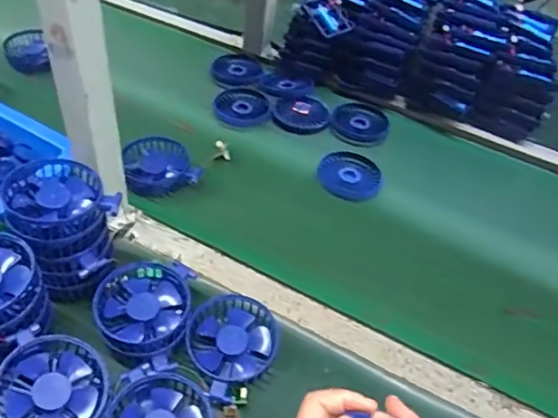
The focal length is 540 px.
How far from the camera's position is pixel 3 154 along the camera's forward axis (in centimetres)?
62.2

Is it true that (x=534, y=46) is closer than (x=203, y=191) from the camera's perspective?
No

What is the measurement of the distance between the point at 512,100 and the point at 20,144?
685mm

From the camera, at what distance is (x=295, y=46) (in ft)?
2.94

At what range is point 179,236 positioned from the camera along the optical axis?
64.2 cm

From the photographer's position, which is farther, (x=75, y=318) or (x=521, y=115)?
(x=521, y=115)

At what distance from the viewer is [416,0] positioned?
3.073ft

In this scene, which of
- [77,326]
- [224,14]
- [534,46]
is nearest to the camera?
[77,326]

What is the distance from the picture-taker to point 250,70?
876 millimetres

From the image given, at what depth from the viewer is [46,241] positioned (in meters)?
0.49

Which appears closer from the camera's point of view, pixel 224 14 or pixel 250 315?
pixel 250 315

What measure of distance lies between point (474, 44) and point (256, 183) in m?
0.39

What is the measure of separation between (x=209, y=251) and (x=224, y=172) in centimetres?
16.4

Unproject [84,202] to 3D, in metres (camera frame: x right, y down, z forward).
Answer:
(-0.188, -0.007, 0.516)

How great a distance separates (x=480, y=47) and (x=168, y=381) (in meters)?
0.66

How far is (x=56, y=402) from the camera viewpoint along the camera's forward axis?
44.9cm

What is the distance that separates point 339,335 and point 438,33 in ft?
1.73

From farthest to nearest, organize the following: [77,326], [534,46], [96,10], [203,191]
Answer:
1. [534,46]
2. [203,191]
3. [77,326]
4. [96,10]

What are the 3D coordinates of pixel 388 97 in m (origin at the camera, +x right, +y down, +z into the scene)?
(0.172, -0.178, 0.876)

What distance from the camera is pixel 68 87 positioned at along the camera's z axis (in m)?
0.51

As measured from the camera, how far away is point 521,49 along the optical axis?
86.2 cm

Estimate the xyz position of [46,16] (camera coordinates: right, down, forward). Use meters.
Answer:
(-0.206, -0.170, 0.471)

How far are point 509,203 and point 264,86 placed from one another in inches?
18.26
